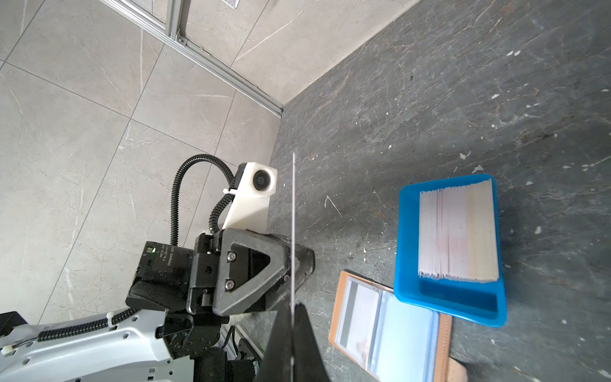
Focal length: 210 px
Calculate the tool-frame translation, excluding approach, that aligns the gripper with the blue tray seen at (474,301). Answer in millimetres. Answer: right: 187, then down: 107
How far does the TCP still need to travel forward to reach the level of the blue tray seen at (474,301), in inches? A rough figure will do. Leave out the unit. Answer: 4
